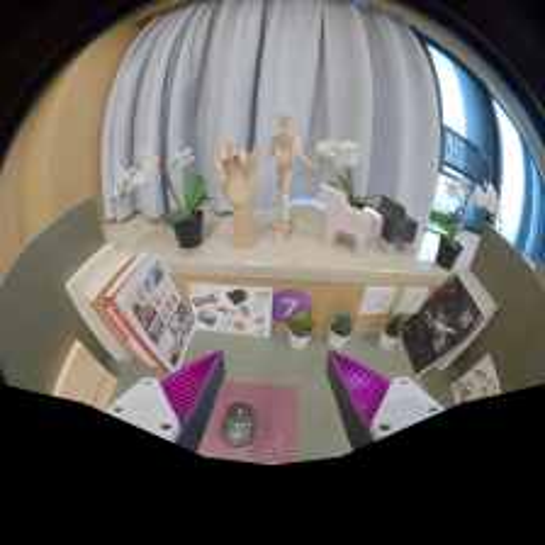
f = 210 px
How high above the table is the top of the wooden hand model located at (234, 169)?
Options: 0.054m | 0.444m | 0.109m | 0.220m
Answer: 0.444m
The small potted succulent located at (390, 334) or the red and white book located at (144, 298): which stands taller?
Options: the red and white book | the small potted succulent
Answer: the red and white book
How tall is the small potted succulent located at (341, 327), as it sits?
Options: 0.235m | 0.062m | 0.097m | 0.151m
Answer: 0.097m
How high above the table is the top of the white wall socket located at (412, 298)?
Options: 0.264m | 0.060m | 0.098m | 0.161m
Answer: 0.161m
